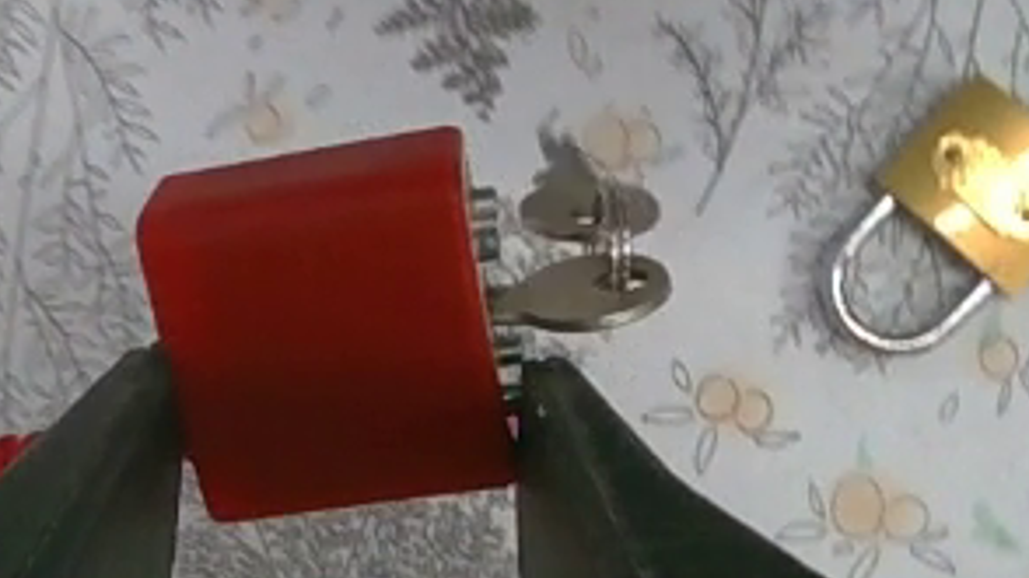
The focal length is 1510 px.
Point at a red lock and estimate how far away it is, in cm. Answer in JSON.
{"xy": [309, 260], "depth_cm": 13.5}
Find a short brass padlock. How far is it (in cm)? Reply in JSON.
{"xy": [992, 176], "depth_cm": 30.6}
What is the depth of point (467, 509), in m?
0.338
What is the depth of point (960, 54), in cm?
32.0
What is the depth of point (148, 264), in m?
0.138
